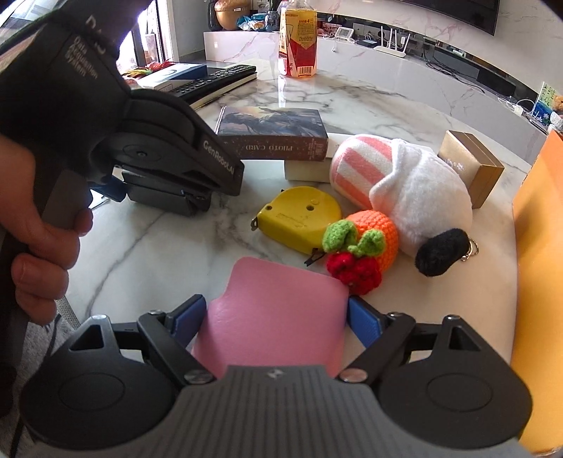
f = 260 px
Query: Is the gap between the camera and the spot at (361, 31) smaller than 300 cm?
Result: Yes.
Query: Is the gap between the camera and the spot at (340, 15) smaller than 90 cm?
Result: No.
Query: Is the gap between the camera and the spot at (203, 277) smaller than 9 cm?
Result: No.
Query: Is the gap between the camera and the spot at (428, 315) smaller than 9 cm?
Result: No.
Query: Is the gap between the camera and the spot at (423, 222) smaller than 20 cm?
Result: Yes.
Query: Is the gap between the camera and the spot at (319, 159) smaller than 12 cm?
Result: No.
